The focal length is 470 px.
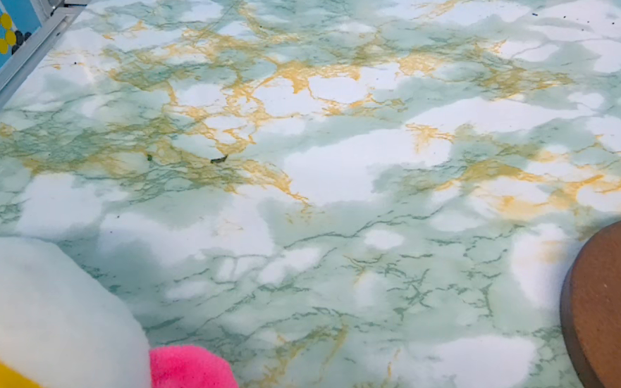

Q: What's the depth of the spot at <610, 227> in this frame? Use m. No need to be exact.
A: 0.21 metres.
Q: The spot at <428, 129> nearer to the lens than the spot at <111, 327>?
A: No.
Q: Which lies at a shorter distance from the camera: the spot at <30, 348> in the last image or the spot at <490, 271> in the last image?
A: The spot at <30, 348> in the last image.
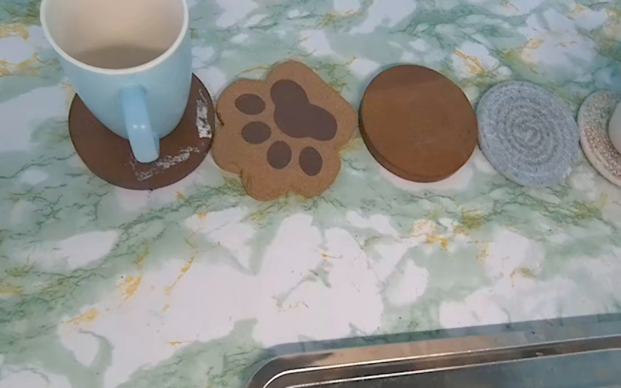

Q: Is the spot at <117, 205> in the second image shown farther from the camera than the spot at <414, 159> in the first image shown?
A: Yes.
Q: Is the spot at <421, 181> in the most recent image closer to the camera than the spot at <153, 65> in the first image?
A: No.
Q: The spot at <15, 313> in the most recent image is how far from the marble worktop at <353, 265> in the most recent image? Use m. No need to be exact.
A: 0.25 metres.
